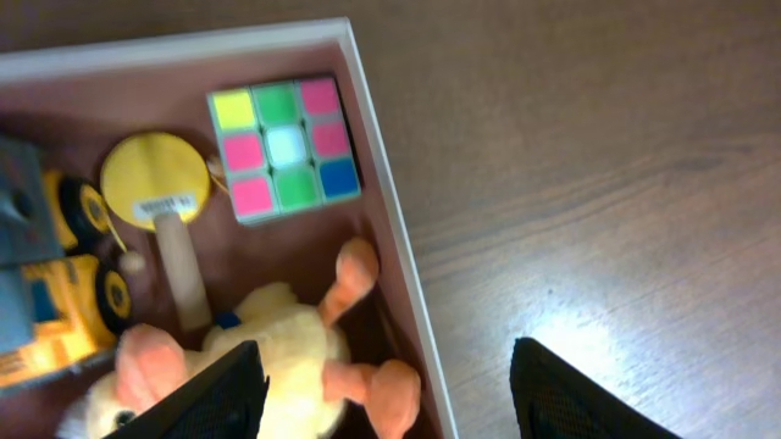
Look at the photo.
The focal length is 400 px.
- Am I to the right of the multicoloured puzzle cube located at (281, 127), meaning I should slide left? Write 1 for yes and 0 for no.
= 1
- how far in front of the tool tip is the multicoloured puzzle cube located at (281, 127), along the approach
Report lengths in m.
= 0.104
